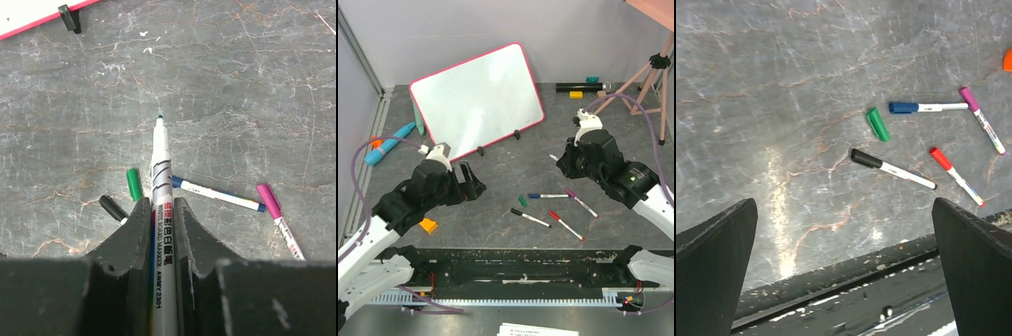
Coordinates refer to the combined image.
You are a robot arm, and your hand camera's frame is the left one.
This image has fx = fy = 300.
depth at the green marker at x=160, y=161 ... 6.0 inches
farther target (the spot at pixel x=18, y=217, the spot at pixel x=234, y=197) ... the spot at pixel x=18, y=217
estimated depth of the spot at pixel x=127, y=114 ... 15.8 inches
the spot at pixel x=147, y=188 observed depth ... 15.2 inches
the spot at pixel x=182, y=45 range from camera ... 15.2 inches
